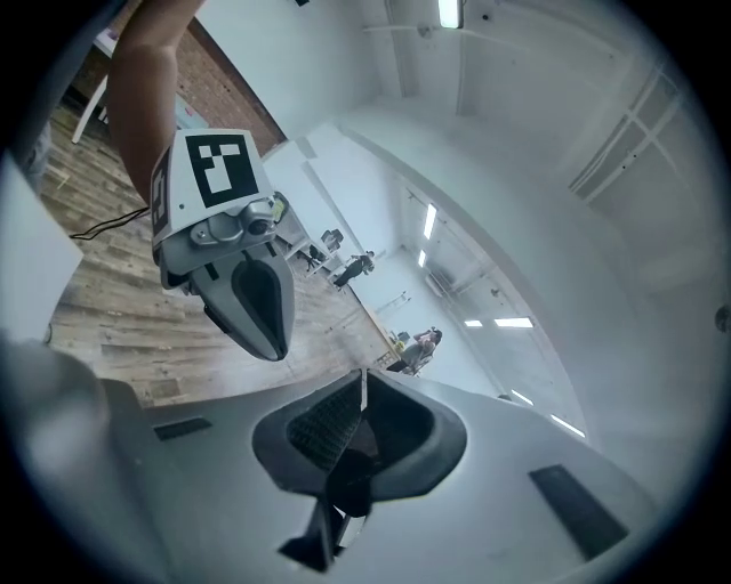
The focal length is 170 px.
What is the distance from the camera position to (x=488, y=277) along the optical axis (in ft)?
12.925

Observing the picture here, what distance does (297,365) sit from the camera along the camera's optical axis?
5.946 feet

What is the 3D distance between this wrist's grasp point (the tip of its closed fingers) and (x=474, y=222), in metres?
1.612

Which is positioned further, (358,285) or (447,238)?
(358,285)

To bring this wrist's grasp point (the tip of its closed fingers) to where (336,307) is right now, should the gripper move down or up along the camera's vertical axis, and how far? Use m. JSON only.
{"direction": "down", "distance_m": 0.459}

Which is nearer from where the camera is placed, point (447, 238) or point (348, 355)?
point (348, 355)

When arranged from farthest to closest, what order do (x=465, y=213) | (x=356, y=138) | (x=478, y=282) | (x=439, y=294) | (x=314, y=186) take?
(x=439, y=294) > (x=478, y=282) > (x=314, y=186) > (x=356, y=138) > (x=465, y=213)

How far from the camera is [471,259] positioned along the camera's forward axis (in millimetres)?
4157

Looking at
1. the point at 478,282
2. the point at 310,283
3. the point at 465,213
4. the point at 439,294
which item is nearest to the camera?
the point at 465,213

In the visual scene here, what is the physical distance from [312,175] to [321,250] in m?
1.545

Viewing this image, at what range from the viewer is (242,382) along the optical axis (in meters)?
1.119

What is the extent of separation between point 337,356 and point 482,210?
275.3cm

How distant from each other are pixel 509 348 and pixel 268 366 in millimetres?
6547

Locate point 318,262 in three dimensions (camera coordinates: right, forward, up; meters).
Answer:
(-1.158, 4.174, 0.594)

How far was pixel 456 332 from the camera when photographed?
5.518m

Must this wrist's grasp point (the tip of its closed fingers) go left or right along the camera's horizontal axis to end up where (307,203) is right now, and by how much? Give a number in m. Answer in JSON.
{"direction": "left", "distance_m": 1.117}

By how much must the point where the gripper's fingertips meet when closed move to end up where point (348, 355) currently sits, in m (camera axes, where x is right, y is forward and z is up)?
(-0.293, 2.997, -1.230)

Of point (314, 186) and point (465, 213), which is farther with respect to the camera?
point (314, 186)

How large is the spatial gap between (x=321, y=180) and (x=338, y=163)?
437mm

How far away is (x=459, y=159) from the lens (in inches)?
54.63

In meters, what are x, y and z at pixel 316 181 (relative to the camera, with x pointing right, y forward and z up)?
(-0.875, 2.820, 1.919)

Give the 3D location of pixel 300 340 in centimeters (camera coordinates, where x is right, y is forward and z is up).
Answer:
(-85.8, 218.9, -72.0)

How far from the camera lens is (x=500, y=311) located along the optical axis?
4256 mm

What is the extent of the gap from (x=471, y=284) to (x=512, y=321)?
2350 mm

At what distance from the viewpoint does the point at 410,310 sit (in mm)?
5903

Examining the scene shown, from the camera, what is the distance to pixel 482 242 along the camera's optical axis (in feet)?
4.330

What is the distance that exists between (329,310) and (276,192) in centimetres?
255.7
